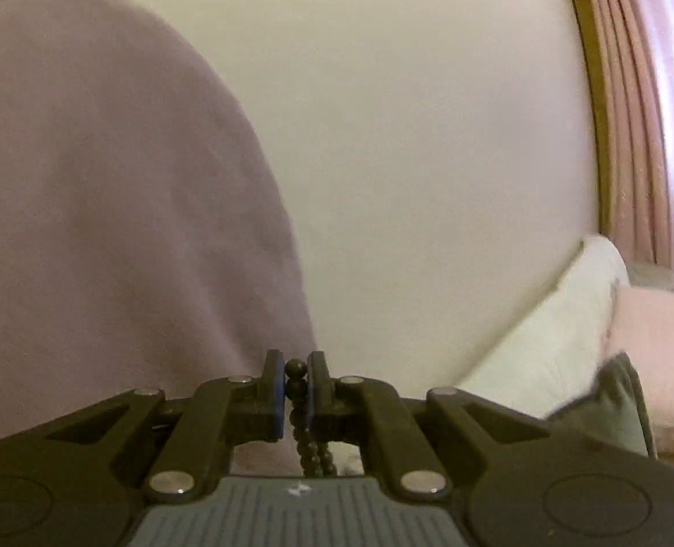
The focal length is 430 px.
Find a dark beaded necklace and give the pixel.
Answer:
[298, 409]

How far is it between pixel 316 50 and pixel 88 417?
1.551ft

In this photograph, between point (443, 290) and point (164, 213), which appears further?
point (443, 290)

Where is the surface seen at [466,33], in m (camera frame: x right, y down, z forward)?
(0.258, -0.455, 0.702)

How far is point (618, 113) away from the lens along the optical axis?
1.474 metres

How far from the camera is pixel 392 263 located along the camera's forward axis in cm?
58.9

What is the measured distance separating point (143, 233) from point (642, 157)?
6.356ft

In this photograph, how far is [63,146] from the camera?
9.39 inches

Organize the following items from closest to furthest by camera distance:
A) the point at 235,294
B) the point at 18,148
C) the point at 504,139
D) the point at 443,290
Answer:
the point at 18,148 → the point at 235,294 → the point at 443,290 → the point at 504,139

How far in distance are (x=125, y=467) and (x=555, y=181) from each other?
1.262 metres

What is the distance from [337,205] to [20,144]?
0.353 meters

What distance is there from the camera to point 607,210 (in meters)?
1.589

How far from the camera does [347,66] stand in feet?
1.597

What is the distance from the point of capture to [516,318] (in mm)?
945

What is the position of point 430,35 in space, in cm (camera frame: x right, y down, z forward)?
(16.0, -38.5, 61.3)

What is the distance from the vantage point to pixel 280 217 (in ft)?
1.280

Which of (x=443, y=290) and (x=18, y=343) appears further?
(x=443, y=290)

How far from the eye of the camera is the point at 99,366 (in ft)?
0.887
